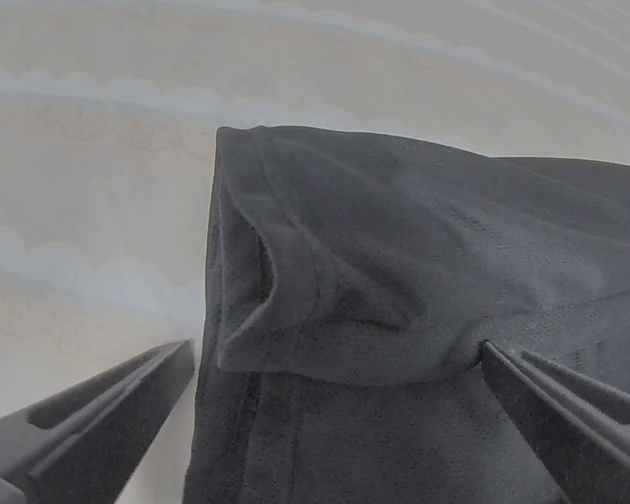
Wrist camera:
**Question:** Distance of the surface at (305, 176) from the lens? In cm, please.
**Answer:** 10.8 centimetres.

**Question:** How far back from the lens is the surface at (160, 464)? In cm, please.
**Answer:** 8.4 centimetres.

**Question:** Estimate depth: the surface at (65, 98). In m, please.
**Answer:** 0.112 metres.

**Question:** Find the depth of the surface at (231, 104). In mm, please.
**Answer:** 123 millimetres.

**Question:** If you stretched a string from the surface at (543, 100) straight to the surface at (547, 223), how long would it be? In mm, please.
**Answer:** 103 millimetres.

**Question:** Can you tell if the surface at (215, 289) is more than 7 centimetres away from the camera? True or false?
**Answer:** True.

